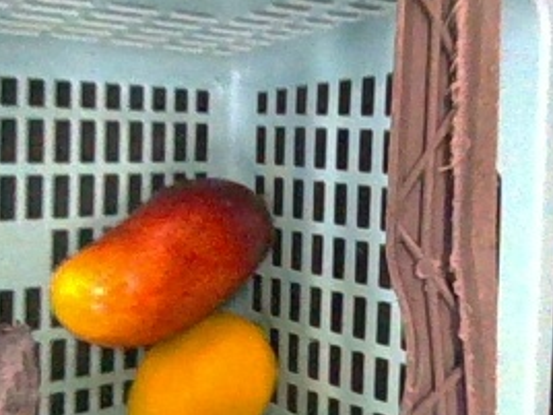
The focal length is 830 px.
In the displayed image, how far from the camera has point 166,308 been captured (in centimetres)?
38.8

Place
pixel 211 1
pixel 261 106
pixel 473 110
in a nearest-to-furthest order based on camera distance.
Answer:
pixel 473 110 → pixel 211 1 → pixel 261 106

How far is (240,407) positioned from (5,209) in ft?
0.491

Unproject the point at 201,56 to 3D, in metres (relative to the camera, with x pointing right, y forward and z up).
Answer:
(-0.040, 0.436, 0.080)

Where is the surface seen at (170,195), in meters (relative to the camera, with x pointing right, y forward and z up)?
(-0.052, 0.407, 0.006)

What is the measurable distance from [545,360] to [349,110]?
14.6 centimetres

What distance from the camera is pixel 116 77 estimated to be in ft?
1.361

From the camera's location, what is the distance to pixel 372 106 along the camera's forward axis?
1.284 feet

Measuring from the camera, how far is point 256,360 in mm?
423

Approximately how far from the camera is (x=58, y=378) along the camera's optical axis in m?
0.410

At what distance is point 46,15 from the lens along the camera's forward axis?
0.342m

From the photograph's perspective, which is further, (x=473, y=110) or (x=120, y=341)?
(x=120, y=341)

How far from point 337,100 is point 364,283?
0.299 feet

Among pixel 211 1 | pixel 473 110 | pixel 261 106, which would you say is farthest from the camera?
pixel 261 106

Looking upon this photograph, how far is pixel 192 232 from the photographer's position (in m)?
0.394

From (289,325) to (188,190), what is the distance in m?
0.093

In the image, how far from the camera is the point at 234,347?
0.418 m

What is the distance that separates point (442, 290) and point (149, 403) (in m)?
0.296

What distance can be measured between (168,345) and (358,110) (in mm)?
149

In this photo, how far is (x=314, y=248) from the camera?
42.6 centimetres

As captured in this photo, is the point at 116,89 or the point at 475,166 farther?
the point at 116,89

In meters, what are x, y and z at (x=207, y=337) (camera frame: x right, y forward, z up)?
(-0.035, 0.417, -0.065)
